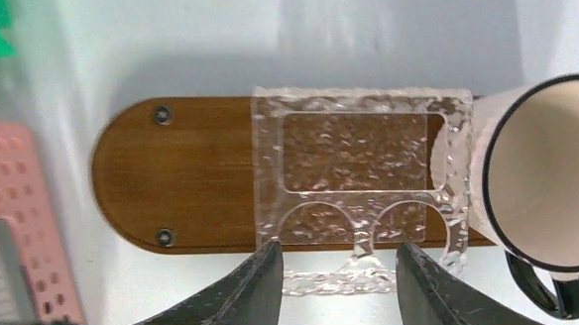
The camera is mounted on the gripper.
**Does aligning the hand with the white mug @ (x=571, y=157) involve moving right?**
Yes

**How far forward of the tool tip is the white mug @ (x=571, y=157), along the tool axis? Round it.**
~3 inches

